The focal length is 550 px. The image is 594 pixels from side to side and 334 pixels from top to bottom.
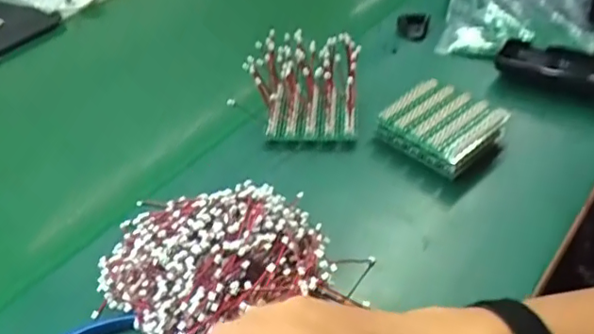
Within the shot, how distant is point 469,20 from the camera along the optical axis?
2.281 ft

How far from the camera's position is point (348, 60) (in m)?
0.52

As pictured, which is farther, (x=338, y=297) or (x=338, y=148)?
(x=338, y=148)

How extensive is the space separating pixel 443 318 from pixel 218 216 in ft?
0.55

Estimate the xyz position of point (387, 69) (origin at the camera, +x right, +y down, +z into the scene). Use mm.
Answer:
(125, -136, 773)

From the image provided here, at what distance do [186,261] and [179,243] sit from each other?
0.02 m

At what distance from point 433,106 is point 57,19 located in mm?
606

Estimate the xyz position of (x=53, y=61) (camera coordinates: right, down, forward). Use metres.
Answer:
(-0.373, -0.161, 0.848)

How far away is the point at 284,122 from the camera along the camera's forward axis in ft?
1.71

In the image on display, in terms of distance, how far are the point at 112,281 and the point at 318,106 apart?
0.802ft

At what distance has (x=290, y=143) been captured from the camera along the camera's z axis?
0.53 meters

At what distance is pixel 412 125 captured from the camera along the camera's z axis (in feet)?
1.59

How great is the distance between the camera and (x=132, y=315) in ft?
1.23

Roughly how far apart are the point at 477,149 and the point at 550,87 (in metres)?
0.20

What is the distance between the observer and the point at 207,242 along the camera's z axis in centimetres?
36.2

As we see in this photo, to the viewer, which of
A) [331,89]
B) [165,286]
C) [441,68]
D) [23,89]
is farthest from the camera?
[23,89]

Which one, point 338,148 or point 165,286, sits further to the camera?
point 338,148

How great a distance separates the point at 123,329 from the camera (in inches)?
14.80

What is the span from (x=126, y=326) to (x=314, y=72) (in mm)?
274

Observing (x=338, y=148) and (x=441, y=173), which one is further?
(x=338, y=148)

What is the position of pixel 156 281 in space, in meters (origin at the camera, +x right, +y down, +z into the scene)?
(-0.092, 0.075, 0.365)

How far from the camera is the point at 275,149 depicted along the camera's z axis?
53.4cm

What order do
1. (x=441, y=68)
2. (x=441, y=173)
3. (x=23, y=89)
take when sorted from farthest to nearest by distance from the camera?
(x=23, y=89) > (x=441, y=68) > (x=441, y=173)
